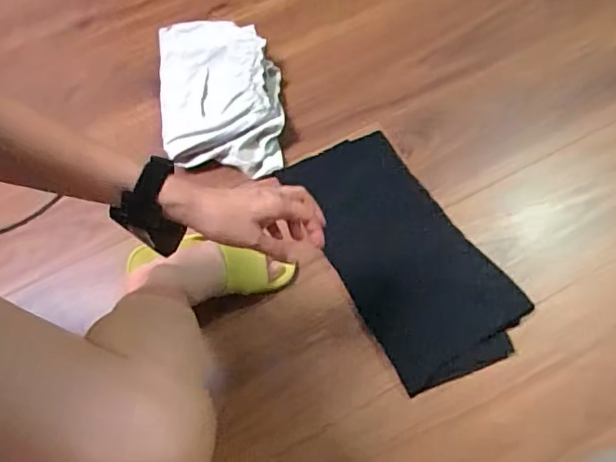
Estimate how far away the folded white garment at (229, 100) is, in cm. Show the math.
Endpoints: (251, 24), (252, 179)
Physical span ≈ 25.6 cm
Span in the image = √((252 - 251)² + (179 - 24)²) = 155 px
Focal length ≈ 550 px
Distance = focal length × physical span / span in the image = 550 × 25.6 / 155 = 90.8 cm
